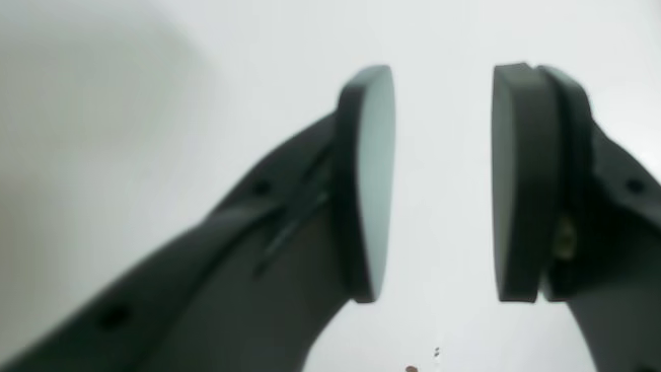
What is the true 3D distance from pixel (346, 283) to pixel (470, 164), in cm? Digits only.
11.4

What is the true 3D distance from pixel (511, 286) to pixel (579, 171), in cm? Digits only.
2.4

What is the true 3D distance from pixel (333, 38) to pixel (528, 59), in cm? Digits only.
8.1

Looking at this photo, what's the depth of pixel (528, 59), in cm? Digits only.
21.1

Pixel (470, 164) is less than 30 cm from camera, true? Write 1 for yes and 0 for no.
1

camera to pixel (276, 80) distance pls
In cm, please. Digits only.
18.6

